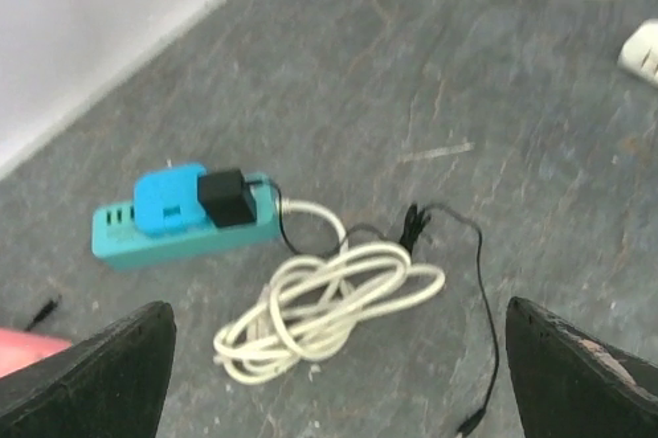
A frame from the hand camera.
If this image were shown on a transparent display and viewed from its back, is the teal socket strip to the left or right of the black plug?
right
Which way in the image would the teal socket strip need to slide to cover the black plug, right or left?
right
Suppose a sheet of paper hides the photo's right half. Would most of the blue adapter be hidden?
no
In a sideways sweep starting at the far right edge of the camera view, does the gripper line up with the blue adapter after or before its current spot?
after
